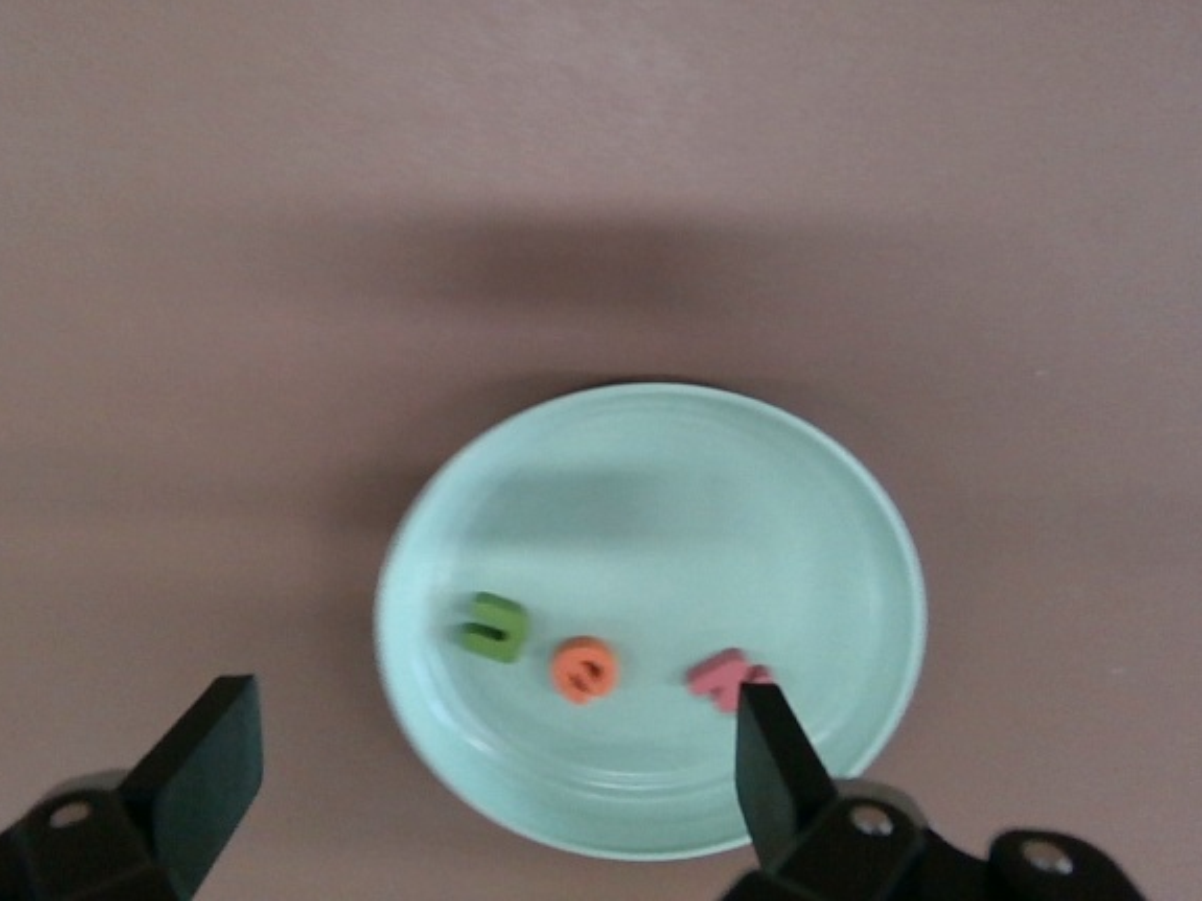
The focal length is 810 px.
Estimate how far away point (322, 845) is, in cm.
35.9
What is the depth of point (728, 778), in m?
0.33
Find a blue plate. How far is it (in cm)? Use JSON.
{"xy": [676, 523], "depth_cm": 30.5}
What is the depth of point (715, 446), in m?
0.29
